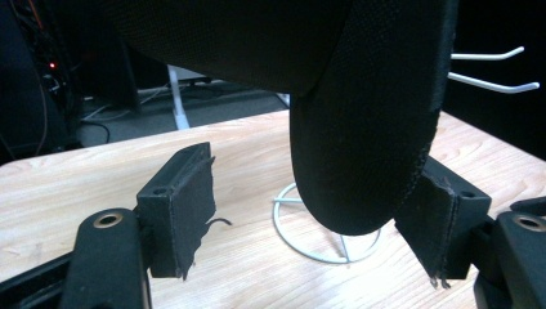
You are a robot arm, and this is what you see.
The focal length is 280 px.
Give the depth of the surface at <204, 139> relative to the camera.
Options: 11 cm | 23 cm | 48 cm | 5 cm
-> 48 cm
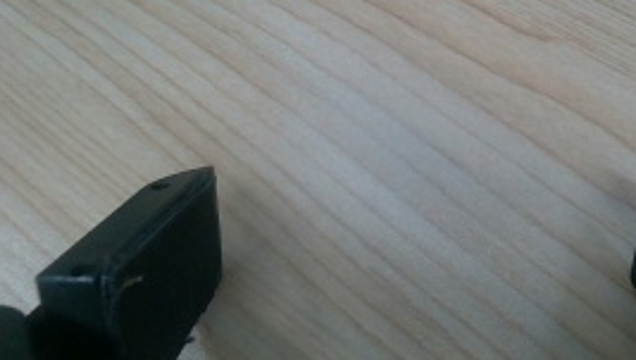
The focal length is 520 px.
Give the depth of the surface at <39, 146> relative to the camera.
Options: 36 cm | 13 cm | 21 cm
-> 13 cm
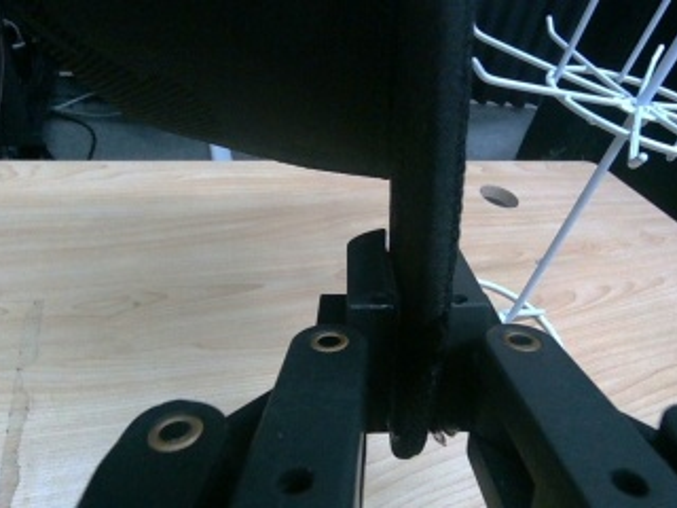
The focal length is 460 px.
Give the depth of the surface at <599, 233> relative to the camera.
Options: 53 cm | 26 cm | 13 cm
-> 53 cm
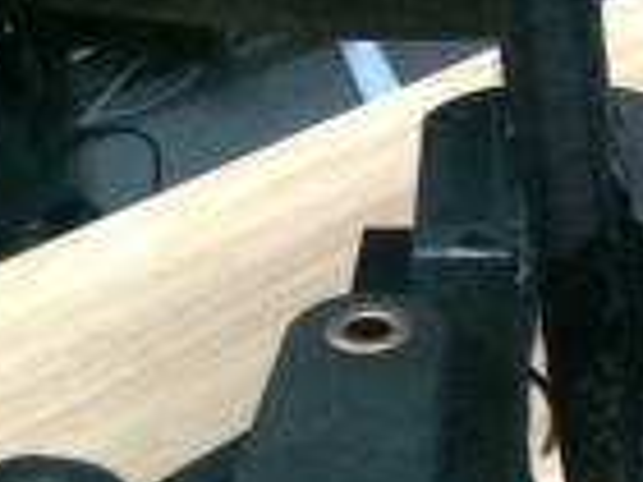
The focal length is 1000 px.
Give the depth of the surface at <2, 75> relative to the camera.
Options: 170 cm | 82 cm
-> 170 cm
